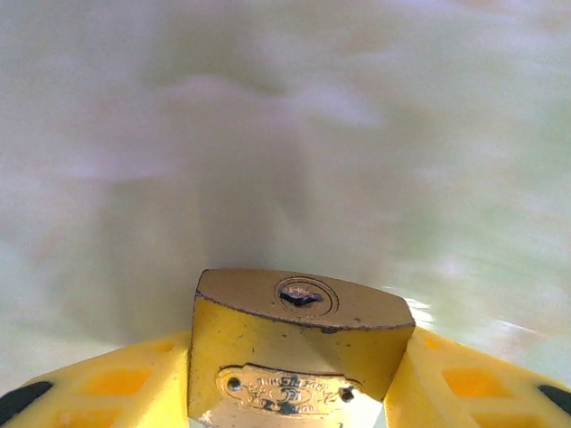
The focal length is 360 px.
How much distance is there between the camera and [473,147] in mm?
84

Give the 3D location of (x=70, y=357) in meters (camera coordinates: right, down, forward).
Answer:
(-0.058, 0.039, 0.095)

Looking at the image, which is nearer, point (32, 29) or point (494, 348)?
point (32, 29)

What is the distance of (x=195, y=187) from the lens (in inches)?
3.16

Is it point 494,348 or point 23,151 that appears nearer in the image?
point 23,151

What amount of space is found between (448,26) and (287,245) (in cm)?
5.9

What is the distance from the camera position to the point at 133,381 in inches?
2.82

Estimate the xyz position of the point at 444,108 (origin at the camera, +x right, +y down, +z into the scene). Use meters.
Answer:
(0.036, -0.024, 0.079)

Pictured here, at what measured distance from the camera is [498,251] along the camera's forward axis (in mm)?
97

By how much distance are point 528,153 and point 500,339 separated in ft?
0.20

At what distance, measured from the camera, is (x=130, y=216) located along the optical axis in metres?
0.08

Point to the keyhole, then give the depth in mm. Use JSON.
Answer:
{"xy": [302, 296], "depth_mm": 81}

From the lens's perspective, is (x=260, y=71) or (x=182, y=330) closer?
(x=260, y=71)

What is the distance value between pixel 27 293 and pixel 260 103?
0.07m

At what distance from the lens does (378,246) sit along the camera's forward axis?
92 millimetres

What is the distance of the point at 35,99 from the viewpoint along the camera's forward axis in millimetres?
70

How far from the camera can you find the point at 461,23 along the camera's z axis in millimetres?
72

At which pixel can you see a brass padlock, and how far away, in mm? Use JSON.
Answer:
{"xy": [300, 344], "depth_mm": 72}

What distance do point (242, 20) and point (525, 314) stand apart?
0.11 metres
